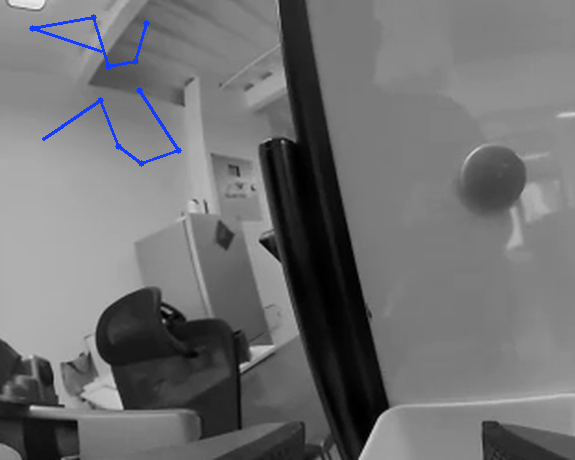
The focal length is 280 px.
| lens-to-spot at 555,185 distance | 0.09 metres |
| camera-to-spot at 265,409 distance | 0.70 metres |
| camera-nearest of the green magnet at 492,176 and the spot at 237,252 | the green magnet at 492,176 |
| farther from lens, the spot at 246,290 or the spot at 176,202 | the spot at 176,202 |
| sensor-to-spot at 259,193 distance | 3.25 metres |
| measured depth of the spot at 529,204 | 0.10 metres |
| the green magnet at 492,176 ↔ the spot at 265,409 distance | 0.80 metres |
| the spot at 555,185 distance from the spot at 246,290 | 2.21 metres |
